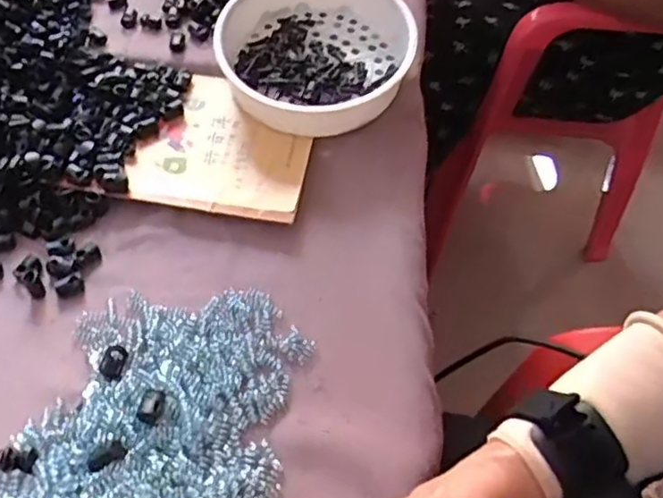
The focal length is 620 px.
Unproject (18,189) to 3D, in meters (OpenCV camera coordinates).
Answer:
(-0.236, -0.044, 0.443)

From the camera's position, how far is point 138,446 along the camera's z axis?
0.362 meters

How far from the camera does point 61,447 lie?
0.363 m

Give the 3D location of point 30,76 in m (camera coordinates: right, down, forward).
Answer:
(-0.256, -0.146, 0.493)

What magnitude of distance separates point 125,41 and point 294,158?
207 millimetres

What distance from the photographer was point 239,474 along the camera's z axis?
366mm

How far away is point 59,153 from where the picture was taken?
1.501 ft

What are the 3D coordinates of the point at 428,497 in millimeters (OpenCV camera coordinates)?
(46, 121, 326)

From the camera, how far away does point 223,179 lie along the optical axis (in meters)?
0.476

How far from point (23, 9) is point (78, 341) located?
0.320 meters

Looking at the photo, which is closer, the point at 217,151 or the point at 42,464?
the point at 42,464

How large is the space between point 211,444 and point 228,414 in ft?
0.067

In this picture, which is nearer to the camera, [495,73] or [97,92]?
[97,92]

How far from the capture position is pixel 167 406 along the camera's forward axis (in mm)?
377

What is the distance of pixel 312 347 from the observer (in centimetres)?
41.4

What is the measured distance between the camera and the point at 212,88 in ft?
1.716

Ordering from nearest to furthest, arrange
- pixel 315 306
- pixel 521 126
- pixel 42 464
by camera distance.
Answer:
pixel 42 464 < pixel 315 306 < pixel 521 126

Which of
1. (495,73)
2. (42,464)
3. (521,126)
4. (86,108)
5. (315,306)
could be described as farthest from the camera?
(521,126)

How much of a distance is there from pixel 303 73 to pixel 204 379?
272 millimetres

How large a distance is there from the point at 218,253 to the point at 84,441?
0.156m

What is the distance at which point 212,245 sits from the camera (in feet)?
1.499

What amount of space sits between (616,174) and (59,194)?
85.8 centimetres

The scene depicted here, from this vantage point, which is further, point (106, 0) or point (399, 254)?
point (106, 0)
